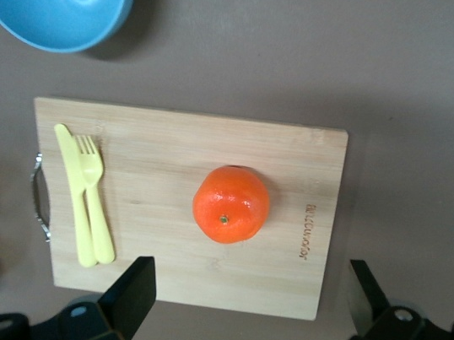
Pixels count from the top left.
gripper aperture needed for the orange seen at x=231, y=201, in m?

It measures about 0.071 meters.

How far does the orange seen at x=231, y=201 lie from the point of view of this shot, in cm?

I'd say 30.1 centimeters.

